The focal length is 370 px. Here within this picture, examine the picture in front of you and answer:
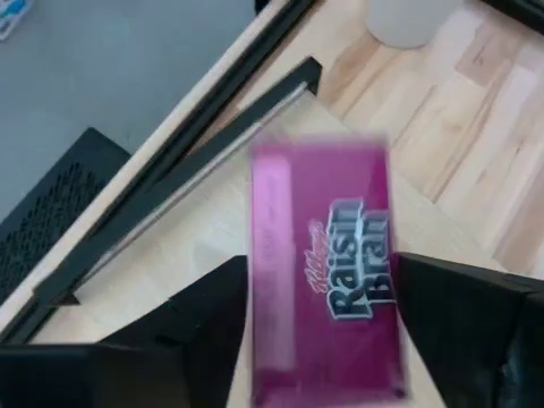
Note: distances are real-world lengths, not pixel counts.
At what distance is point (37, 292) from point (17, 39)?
1.67m

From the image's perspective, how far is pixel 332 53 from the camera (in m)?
0.45

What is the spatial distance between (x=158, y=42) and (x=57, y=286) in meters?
1.45

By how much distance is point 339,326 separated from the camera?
0.09 m

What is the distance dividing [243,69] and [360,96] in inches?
5.64

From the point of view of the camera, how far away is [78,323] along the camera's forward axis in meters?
0.36

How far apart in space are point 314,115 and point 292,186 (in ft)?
0.57

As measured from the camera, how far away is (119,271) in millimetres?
220

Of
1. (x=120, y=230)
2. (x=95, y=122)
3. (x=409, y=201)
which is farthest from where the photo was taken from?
(x=95, y=122)

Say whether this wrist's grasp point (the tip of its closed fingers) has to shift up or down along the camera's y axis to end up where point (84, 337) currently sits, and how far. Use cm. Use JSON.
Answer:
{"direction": "down", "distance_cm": 10.7}

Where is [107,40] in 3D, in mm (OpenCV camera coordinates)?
(-638, -634, 1438)

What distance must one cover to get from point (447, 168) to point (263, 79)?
0.24 m

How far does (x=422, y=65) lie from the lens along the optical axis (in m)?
0.45

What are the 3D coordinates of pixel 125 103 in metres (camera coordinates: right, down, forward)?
(-0.535, -0.366, 1.357)

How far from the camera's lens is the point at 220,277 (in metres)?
0.09

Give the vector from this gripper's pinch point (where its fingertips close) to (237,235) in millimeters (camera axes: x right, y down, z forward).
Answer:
(-35, -1, 120)

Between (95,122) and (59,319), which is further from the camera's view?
(95,122)

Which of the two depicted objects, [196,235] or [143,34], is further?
[143,34]

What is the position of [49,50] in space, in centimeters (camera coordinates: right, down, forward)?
(-85.2, -58.8, 142.6)

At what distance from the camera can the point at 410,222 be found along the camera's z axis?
0.24m

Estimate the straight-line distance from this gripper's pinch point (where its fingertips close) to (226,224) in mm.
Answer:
130

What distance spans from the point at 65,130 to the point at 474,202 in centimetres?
135.9

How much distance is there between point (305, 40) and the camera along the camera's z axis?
455 mm

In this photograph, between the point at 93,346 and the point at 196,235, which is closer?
the point at 93,346

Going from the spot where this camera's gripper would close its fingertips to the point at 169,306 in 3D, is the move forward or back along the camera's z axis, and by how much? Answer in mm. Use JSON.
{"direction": "back", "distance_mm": 36}

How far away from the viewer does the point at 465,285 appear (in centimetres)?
7.3

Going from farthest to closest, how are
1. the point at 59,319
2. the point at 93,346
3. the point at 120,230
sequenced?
the point at 59,319 > the point at 120,230 > the point at 93,346
